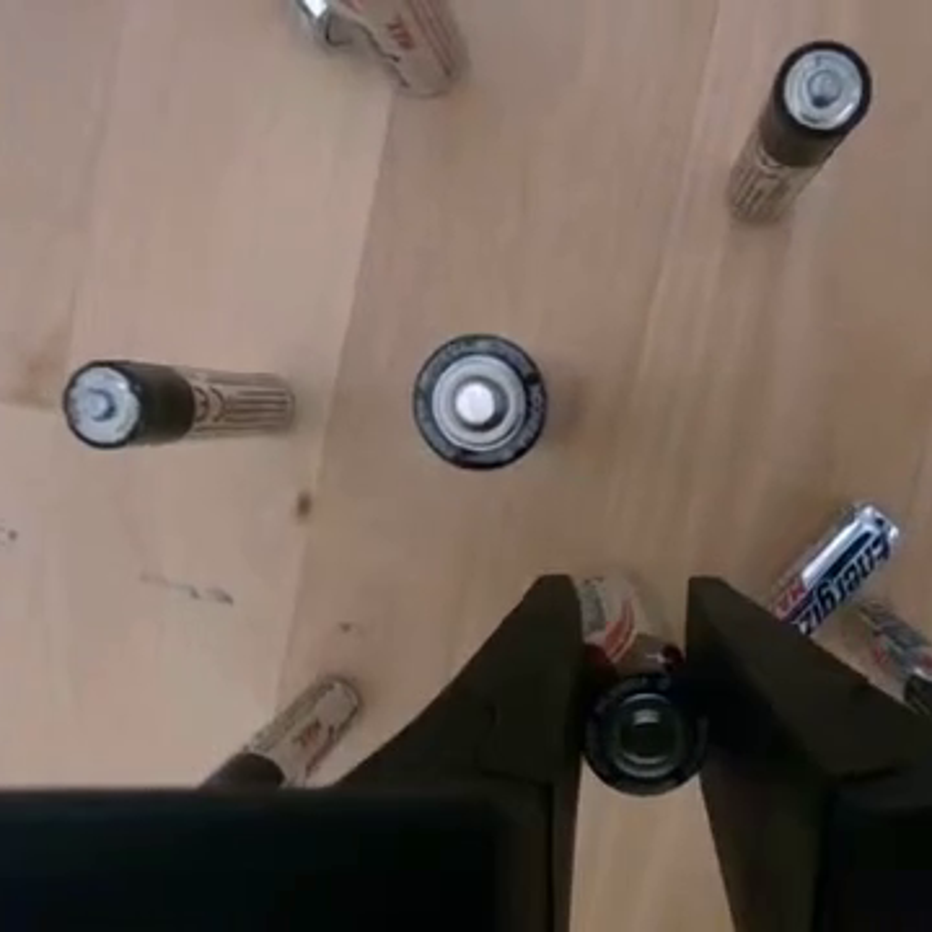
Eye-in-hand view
Answer true or false: the silver-and-black cylindrical battery at (480, 389) is to the left of the small battery at (837, 565).

true

Were the wrist camera rolled upside down about its lens axis, would the silvery cylindrical battery at (286, 749) show up to the left or right of the small battery at (837, 565)?

right

Which side of the silvery cylindrical battery at (286, 749) needs a block so the silver-and-black cylindrical battery at (480, 389) can't slide sideways into it, left or right, from the camera's view?

right

Trimming the image from the top edge downward, which of the silvery cylindrical battery at (286, 749) or the silver-and-black cylindrical battery at (480, 389) stays visible longer?

the silvery cylindrical battery

Compared with the silver-and-black cylindrical battery at (480, 389), does the small battery at (837, 565) need the focus ring turned more toward infinity?

yes

